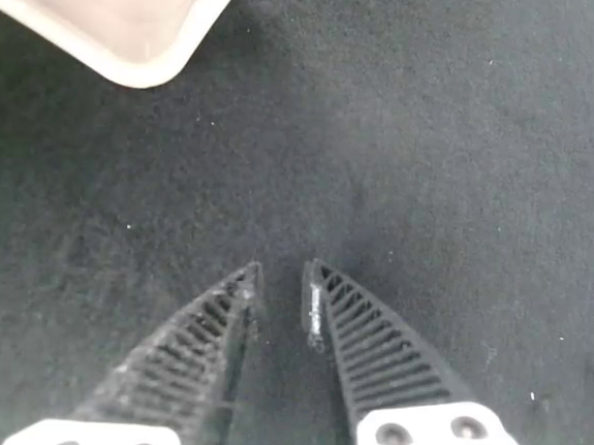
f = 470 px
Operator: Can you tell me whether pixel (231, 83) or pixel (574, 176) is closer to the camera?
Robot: pixel (231, 83)
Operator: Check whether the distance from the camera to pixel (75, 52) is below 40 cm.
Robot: yes
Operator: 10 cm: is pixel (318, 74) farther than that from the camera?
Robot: yes
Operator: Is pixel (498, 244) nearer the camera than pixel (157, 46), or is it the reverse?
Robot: pixel (157, 46)
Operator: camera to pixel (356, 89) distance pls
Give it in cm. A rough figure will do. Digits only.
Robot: 20
